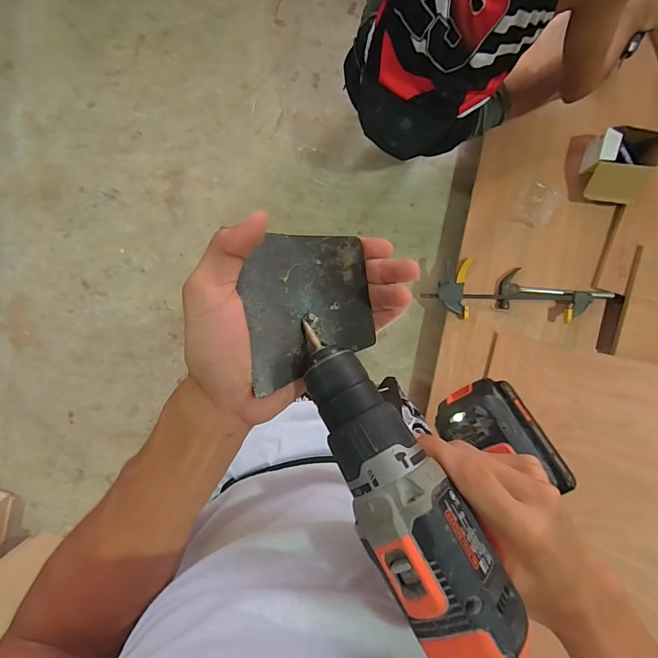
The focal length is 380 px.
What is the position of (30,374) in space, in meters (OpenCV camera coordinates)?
(-1.126, 0.173, 1.385)

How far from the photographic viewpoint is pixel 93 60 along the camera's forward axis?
4.655ft

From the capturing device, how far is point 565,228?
1.208m

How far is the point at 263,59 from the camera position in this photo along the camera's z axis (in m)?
1.371

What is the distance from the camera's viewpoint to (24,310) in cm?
146.3

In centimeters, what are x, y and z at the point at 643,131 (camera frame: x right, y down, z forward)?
(88.0, -55.2, 112.8)

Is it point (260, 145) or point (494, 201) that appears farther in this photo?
point (260, 145)

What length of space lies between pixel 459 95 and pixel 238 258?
0.918 m

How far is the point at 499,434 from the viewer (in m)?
0.326

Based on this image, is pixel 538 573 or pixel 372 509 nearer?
pixel 372 509

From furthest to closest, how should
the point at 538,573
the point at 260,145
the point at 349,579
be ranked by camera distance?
the point at 260,145, the point at 349,579, the point at 538,573

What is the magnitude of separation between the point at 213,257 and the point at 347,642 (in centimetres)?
24.1

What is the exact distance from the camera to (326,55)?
1.376 meters

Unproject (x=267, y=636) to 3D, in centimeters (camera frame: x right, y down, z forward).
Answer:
(-3.5, 17.4, 21.1)

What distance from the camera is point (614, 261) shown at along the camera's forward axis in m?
1.196

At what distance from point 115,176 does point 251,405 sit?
1.525 metres

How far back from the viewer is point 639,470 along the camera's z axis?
108.2cm

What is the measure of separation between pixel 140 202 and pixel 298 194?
2.038 feet

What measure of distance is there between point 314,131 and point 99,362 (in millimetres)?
1211

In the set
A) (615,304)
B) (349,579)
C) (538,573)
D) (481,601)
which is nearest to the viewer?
(481,601)

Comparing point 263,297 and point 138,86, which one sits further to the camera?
point 138,86

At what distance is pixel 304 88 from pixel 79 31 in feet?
2.967

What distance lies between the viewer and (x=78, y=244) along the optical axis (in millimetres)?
1399
